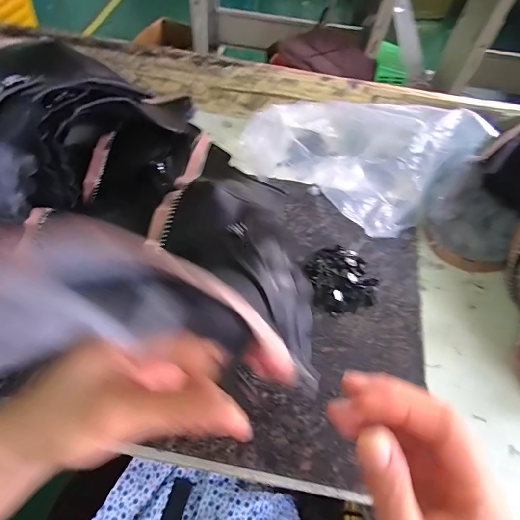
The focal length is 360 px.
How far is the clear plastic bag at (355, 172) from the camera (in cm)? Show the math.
Opposite edges: (245, 124), (496, 135)
Actual size ≈ 33.0 cm
Apparent size = √((496 − 245)² + (135 − 124)²) = 251 px
Distance = focal length × actual size ÷ apparent size = 360 × 33.0 ÷ 251 = 47.3 cm
